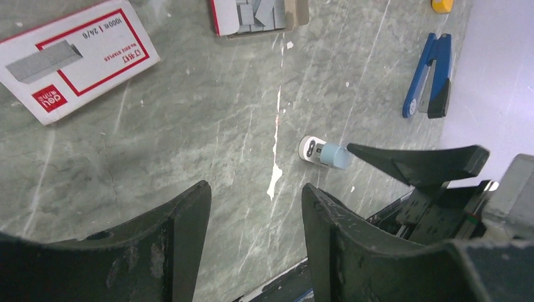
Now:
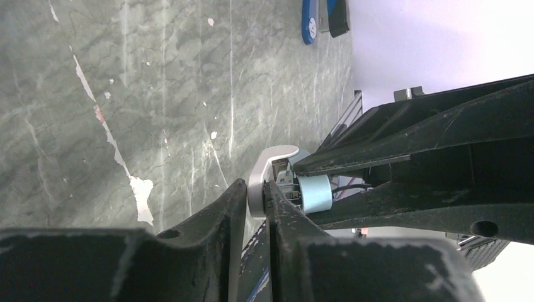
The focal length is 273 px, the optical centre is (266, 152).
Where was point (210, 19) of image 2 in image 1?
[347, 82]
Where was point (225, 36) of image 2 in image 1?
[352, 95]
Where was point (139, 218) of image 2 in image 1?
[268, 191]
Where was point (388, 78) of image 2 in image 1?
hidden
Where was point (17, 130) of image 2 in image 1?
[247, 115]
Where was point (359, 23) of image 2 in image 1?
[455, 114]
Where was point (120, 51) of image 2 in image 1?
[299, 89]
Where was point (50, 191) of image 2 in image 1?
[243, 152]
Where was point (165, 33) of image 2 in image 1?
[322, 84]
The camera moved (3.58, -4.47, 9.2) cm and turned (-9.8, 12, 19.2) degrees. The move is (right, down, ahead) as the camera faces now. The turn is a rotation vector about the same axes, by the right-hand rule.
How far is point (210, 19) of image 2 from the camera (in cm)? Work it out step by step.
Same point in image 1: (347, 82)
Lens distortion: small
Corrected for the turn = (347, 82) rotated by (9.8, -12, -19.2) degrees = (256, 19)
Shift in x = 256 − 210 = 46 px
Pixels from centre = 256 − 266 = -10 px
Depth = (focal length × move right − pixels from centre × move ahead) / shift = (273 × 3.58 − (-10) × 9.2) / 46 = (977.34 − (-92)) / 46 = 1069.34 / 46 = 23.2 cm
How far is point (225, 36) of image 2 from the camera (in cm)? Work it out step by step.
Same point in image 1: (352, 95)
Lens distortion: small
Corrected for the turn = (352, 95) rotated by (9.8, -12, -19.2) degrees = (265, 31)
Shift in x = 265 − 225 = 40 px
Pixels from centre = 265 − 266 = -1 px
Depth = (focal length × move right − pixels from centre × move ahead) / shift = (273 × 3.58 − (-1) × 9.2) / 40 = (977.34 − (-9.2)) / 40 = 986.54 / 40 = 24.7 cm
